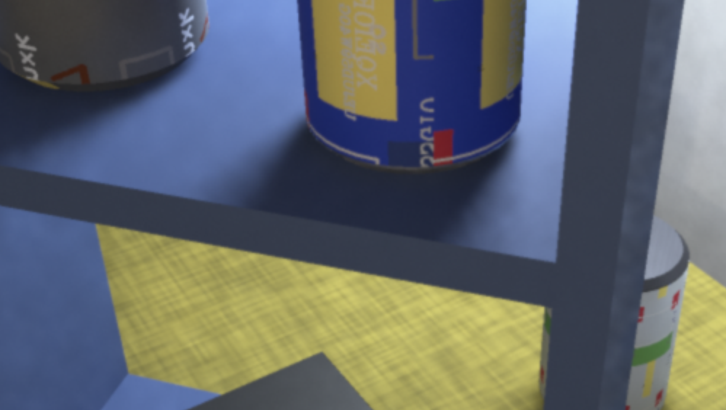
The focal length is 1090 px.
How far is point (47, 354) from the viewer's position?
0.557 m

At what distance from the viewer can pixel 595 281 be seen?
0.276 meters

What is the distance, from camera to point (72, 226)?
56.0 cm

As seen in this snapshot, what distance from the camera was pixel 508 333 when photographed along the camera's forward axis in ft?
2.230

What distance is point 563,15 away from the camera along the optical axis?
39.9 cm
